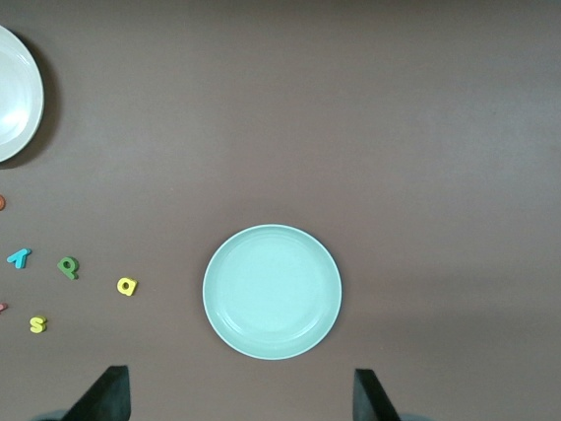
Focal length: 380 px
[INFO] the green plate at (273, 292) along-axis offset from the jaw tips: 39.6 cm
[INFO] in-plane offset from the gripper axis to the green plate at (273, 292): right: 1.9 cm; down: 6.7 cm
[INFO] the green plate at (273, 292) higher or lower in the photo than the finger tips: higher
